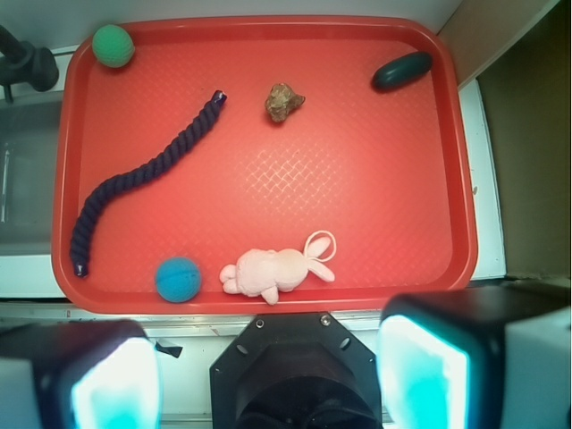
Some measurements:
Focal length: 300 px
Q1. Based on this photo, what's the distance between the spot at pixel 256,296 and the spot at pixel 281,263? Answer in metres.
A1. Looks like 0.04 meters.

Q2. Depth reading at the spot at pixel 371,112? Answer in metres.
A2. Approximately 0.29 meters.

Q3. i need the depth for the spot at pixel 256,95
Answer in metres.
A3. About 0.29 meters.

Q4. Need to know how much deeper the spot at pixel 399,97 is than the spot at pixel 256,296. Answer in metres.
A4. 0.04 meters more distance.

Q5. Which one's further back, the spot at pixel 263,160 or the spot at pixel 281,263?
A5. Looks like the spot at pixel 263,160.

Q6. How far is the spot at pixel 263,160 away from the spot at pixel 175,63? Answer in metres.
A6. Just about 0.13 meters.

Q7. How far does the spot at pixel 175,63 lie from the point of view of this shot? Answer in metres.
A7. 0.29 meters, roughly.

